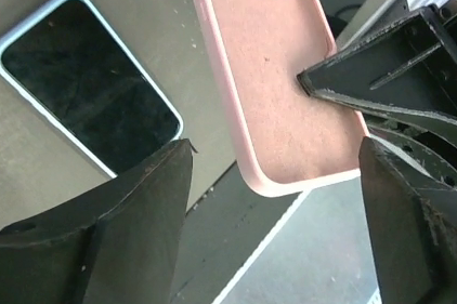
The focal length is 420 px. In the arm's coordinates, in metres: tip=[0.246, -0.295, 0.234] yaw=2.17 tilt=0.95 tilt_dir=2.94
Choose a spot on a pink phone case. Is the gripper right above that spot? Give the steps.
Pink phone case: at (298, 142)
Going straight down, the gripper lands at: (64, 68)
Offset right in the image ≈ 0.042 m
Offset up in the image ≈ -0.017 m
Image right, in the arm's axes = (cos(yaw), sin(yaw)) = (cos(2.17), sin(2.17)) = (-0.564, 0.826)
Image up, in the arm's axes = (-sin(yaw), cos(yaw)) = (-0.826, -0.564)
Move = offset right × image right + offset up × image up = 0.042 × (-0.564, 0.826) + (-0.017) × (-0.826, -0.564) = (-0.010, 0.044) m
New position = tip + move = (0.246, -0.295) + (-0.010, 0.044) = (0.236, -0.251) m
Length of the move = √((-0.010)² + 0.044²) = 0.045 m
Lined up (within 0.02 m)? 0.045 ≥ 0.02, so no
